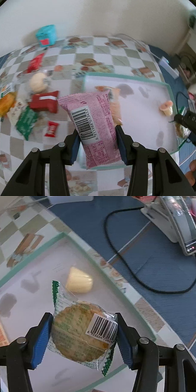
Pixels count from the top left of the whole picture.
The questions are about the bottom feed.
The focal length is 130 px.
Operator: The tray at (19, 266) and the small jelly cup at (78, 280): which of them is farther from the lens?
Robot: tray
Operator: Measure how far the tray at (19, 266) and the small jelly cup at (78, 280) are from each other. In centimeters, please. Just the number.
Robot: 12.1
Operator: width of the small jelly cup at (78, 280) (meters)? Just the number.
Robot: 0.039
